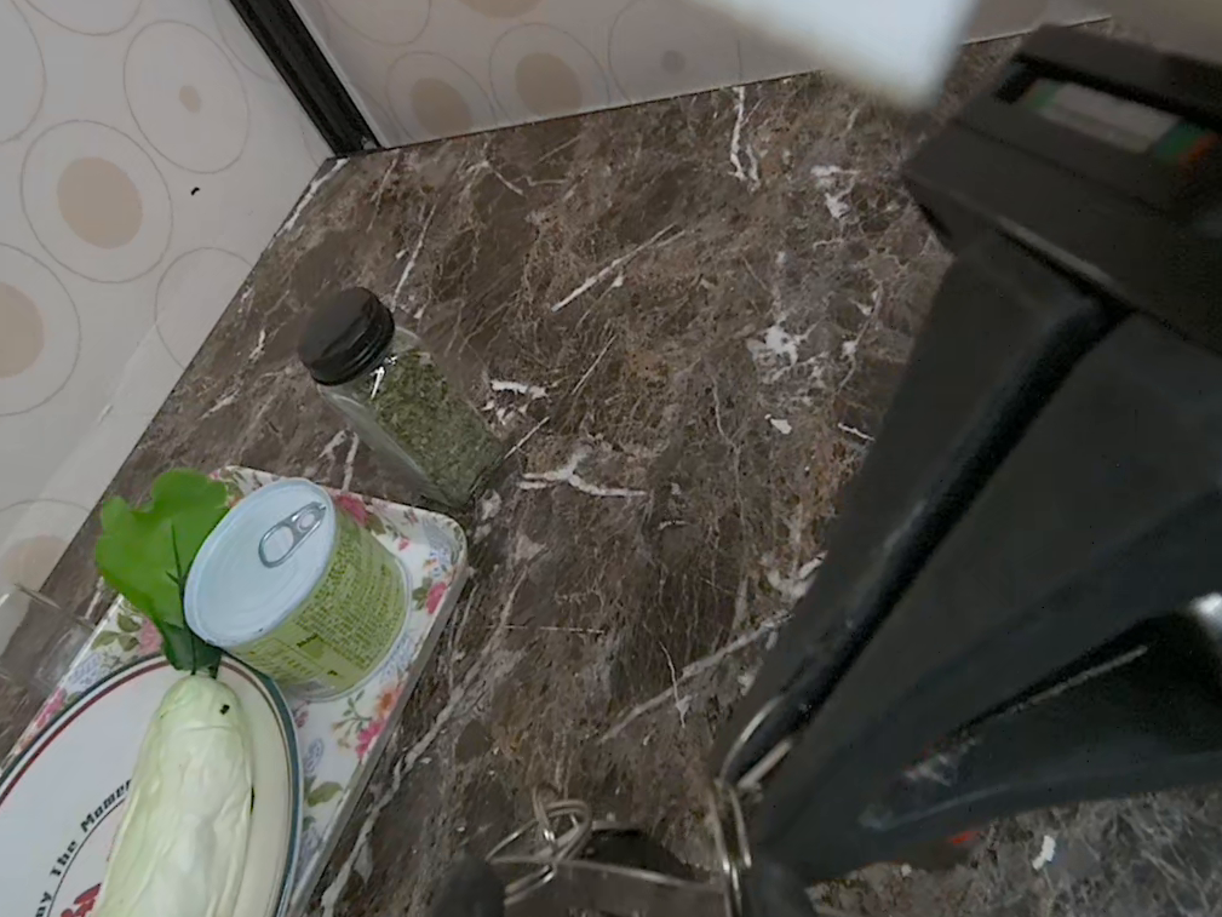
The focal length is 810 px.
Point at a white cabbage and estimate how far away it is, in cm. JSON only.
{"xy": [170, 889], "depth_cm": 29.3}
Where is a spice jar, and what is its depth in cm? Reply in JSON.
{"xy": [396, 395], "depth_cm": 36.1}
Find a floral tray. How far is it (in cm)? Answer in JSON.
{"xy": [339, 728], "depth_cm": 36.1}
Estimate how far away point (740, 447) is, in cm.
36.7
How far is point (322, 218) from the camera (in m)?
0.64
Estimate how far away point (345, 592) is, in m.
0.34
